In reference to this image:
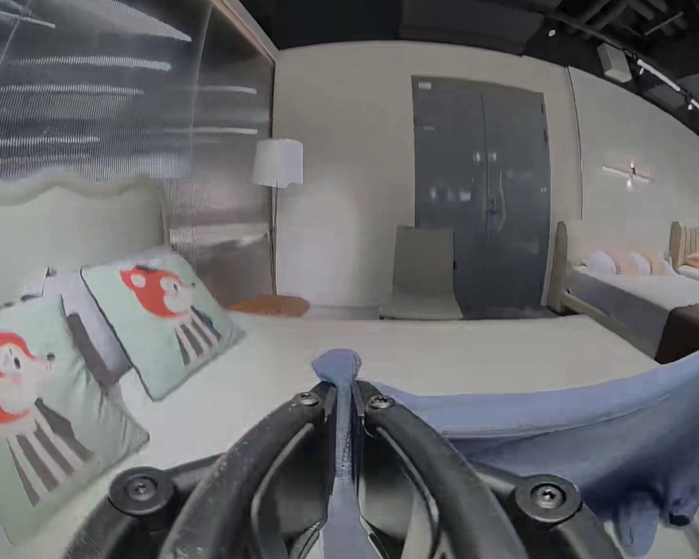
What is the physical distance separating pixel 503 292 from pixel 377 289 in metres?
1.31

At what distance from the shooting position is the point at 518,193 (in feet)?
7.40

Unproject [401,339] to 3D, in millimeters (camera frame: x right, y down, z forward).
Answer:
(176, 202, 898)

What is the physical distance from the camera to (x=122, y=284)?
570 mm

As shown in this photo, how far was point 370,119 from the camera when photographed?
2251 millimetres

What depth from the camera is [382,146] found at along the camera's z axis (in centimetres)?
230.1

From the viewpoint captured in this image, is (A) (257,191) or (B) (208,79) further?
(A) (257,191)

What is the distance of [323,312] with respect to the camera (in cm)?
255.2

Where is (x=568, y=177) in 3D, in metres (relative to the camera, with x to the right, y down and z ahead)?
(2.307, -1.053, 2.119)

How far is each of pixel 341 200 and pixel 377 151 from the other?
1.848ft

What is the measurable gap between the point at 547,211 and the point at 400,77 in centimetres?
198.3

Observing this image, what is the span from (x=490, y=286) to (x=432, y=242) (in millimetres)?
1272

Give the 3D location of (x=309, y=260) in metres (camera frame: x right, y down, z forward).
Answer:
(-0.377, -0.182, 2.573)

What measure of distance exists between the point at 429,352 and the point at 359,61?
2.71 m

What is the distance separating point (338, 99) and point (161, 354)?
8.396ft

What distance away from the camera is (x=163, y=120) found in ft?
3.41

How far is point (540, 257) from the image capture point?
2.38 meters

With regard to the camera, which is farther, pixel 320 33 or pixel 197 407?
pixel 320 33

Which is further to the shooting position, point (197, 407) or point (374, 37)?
point (374, 37)

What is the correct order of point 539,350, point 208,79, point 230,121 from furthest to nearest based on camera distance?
point 230,121 > point 208,79 > point 539,350

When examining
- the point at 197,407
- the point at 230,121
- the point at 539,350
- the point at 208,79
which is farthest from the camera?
the point at 230,121

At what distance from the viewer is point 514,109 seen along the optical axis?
2045 mm

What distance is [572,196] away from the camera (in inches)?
85.02
